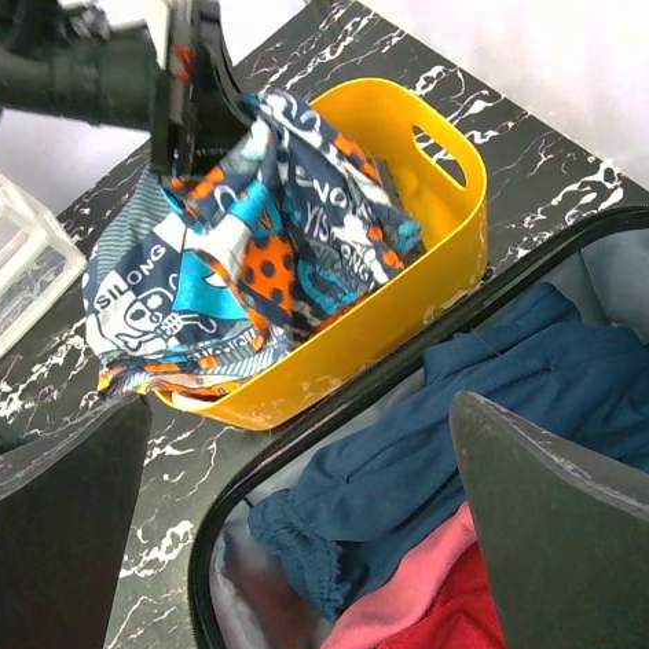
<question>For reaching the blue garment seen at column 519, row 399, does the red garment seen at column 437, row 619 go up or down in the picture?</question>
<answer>Up.</answer>
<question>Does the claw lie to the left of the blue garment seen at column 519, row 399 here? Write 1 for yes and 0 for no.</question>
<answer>1</answer>
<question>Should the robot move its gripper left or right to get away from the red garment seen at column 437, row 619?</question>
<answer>Left.</answer>
